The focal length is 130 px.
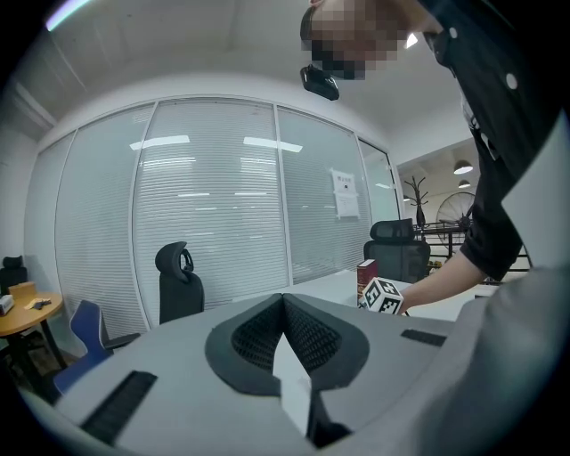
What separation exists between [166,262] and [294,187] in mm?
950

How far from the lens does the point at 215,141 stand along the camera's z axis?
83.4cm

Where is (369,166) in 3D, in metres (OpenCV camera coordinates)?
(1.160, -0.824, 1.526)

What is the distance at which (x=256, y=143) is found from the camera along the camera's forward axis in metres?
0.95

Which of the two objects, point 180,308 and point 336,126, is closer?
point 180,308

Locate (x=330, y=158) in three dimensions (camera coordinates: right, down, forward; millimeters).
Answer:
(484, -686, 1215)

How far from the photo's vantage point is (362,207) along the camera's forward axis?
1.33 m

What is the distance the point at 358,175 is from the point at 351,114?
3.382ft

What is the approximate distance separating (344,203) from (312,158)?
1.719 ft

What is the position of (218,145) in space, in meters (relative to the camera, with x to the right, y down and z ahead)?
(-0.463, -0.600, 0.842)

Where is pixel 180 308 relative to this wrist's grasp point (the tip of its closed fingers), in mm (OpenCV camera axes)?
(-441, 292, 331)

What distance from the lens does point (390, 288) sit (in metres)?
0.27

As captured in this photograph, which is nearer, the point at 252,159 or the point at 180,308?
the point at 180,308

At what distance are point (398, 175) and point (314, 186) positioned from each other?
1.90 meters

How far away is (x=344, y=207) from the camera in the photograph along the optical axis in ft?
4.00

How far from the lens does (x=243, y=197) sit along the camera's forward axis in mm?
890

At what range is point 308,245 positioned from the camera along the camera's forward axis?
1047 mm

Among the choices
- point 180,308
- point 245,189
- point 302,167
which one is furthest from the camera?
point 302,167

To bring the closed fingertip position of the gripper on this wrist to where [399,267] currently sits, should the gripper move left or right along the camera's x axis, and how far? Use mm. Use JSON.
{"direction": "right", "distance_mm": 805}

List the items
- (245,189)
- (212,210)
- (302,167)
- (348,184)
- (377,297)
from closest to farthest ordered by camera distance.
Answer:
(377,297), (212,210), (245,189), (302,167), (348,184)

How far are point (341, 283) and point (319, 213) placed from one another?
0.58 m

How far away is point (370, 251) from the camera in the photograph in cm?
98.6

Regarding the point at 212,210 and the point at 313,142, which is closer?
the point at 212,210

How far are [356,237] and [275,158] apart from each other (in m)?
1.07

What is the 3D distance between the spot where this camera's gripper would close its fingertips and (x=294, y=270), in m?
0.92

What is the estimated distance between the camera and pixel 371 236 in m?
0.96

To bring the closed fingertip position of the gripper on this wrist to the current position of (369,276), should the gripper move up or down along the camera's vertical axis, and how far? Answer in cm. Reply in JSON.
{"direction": "down", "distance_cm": 16.8}
